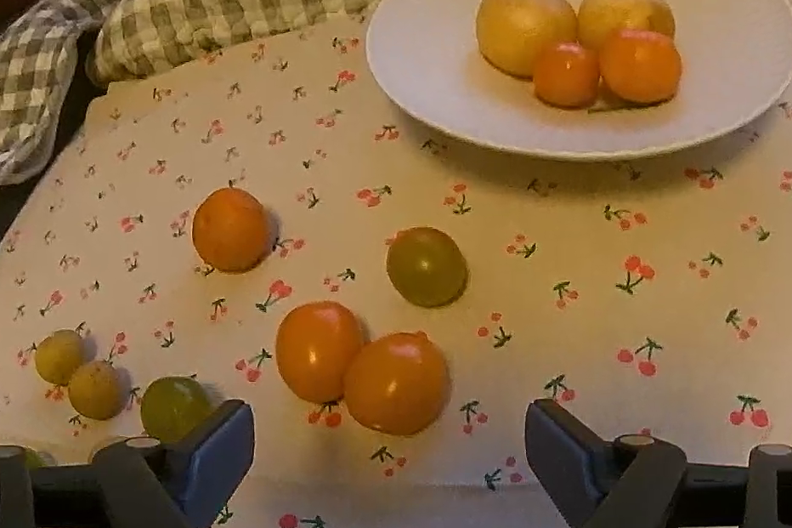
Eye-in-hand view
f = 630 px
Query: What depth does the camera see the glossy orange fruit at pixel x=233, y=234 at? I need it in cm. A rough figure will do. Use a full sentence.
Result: The depth of the glossy orange fruit at pixel x=233, y=234 is 27 cm.
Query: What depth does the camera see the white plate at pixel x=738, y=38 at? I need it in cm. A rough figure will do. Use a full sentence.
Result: The depth of the white plate at pixel x=738, y=38 is 25 cm.
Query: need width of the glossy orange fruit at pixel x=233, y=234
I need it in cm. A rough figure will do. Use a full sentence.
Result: From the image, the width of the glossy orange fruit at pixel x=233, y=234 is estimated at 4 cm.
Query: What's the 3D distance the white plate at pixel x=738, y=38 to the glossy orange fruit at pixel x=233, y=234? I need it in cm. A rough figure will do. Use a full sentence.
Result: A string stretched from the white plate at pixel x=738, y=38 to the glossy orange fruit at pixel x=233, y=234 would measure 25 cm.
